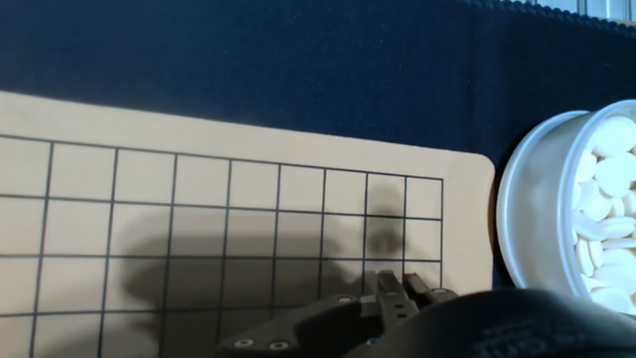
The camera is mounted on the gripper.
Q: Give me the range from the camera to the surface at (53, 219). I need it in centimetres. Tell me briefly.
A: 18.0 cm or so.
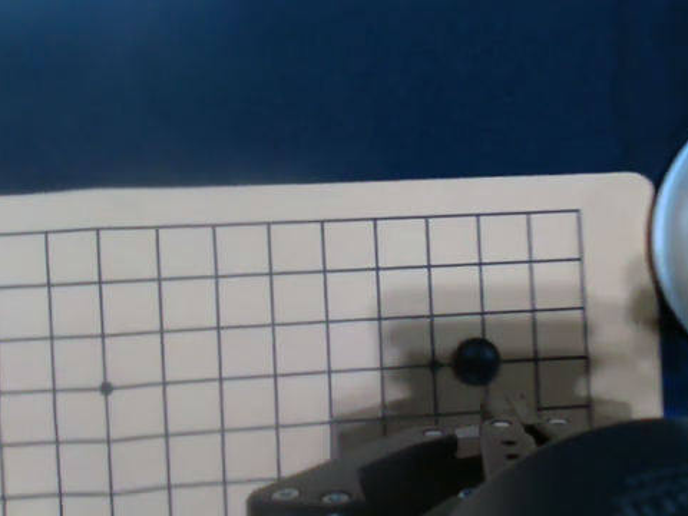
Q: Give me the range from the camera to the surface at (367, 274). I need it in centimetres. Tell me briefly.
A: 29.3 cm or so.
